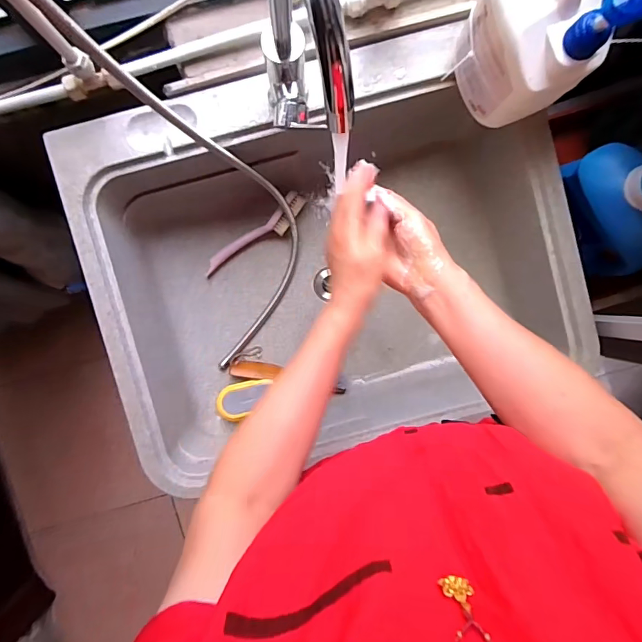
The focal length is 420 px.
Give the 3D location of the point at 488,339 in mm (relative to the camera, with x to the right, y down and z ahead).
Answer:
(156, 17, 389)

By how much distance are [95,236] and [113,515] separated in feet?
4.290

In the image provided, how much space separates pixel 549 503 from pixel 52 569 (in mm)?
1699

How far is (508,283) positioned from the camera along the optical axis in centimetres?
72.7

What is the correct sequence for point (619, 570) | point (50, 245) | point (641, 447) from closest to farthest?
point (619, 570) → point (641, 447) → point (50, 245)

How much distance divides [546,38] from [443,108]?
30.0cm

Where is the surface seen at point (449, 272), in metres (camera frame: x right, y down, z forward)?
(0.129, -0.049, 0.420)

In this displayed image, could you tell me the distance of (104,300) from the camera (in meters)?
0.597

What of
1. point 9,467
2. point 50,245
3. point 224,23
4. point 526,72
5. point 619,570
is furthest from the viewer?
point 9,467

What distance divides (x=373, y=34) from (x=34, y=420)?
1.482 m

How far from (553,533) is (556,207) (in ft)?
1.625

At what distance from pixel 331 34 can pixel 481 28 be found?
0.300 metres

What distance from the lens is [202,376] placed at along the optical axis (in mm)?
782

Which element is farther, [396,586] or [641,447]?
[641,447]

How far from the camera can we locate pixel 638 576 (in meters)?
0.205

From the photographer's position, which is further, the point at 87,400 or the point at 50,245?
the point at 87,400

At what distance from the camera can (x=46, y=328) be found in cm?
128.3

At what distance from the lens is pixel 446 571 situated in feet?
0.785

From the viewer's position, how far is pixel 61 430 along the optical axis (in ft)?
4.676

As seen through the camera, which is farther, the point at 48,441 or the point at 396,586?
the point at 48,441

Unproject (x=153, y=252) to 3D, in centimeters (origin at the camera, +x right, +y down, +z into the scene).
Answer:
(-28.9, -11.7, 72.0)

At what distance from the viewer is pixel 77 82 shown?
21.87 inches

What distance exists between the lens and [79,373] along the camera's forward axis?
1422 mm
